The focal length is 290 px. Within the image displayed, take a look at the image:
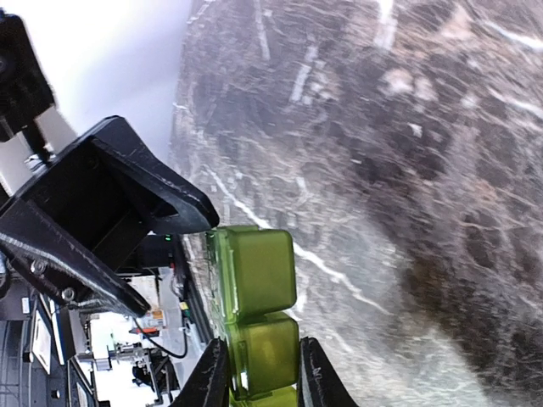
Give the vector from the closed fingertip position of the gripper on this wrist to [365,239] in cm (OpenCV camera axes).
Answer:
(4.6, -3.6, 3.3)

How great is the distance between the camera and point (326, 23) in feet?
0.455

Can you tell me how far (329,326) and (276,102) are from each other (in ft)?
0.482

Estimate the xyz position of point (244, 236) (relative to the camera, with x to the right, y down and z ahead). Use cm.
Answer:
(-0.5, 0.9, 8.3)

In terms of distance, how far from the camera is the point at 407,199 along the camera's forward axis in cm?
10.5

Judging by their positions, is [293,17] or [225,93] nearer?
[293,17]

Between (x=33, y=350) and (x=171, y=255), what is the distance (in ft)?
15.369

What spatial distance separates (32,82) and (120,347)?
359.9cm

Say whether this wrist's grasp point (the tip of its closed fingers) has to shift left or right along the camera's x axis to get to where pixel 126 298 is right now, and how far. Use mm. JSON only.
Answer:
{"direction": "left", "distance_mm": 43}

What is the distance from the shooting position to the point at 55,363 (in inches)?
144.00

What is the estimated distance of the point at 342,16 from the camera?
12.7cm

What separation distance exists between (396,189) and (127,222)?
0.445 feet

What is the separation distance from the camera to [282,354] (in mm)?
80

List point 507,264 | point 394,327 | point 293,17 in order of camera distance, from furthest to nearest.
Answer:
point 293,17, point 394,327, point 507,264

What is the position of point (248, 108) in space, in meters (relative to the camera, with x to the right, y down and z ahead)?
(-0.013, -0.078, 0.231)

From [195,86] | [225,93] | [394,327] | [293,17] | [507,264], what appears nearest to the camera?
[507,264]

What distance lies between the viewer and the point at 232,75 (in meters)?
0.263

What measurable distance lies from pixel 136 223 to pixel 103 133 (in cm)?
5.4

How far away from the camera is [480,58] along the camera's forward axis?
2.77 inches

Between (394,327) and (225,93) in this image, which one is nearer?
(394,327)

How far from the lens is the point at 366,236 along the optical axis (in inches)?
4.94

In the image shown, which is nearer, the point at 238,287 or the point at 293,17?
the point at 238,287

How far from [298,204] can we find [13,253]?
0.532ft

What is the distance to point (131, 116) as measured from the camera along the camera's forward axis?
1.804 feet

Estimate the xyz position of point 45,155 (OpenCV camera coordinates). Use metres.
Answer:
(-0.108, -0.024, 0.115)

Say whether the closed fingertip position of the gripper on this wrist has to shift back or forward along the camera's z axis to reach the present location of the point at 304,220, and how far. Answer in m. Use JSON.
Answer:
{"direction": "forward", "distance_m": 0.076}

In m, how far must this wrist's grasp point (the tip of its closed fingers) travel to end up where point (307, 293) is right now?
0.079
